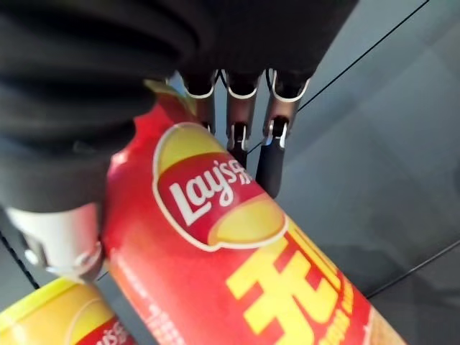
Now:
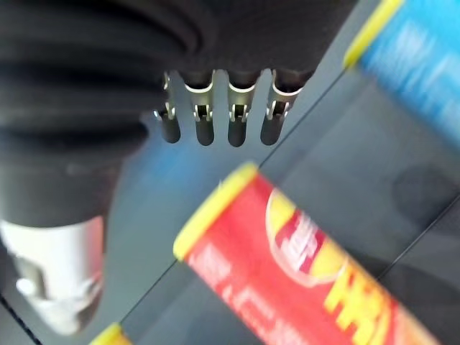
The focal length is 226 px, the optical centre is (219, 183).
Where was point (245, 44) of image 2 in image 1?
on the gripper
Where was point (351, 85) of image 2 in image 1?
[430, 22]
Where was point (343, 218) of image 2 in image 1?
[384, 191]
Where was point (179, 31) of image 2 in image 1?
on the gripper
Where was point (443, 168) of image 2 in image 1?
out of view
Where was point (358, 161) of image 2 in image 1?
[419, 122]
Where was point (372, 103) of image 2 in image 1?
[453, 48]
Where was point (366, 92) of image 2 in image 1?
[448, 33]
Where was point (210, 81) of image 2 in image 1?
on the gripper
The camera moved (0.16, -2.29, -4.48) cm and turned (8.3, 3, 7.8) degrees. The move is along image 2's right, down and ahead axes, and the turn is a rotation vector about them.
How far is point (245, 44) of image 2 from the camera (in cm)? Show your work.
Same point in image 1: it moves with the camera, so can't triangulate
Depth by eye ≈ 5.9 cm
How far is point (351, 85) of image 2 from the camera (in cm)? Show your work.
Same point in image 1: (430, 22)
Lens distortion: too large to triangulate
Depth by eye ≈ 28.4 cm
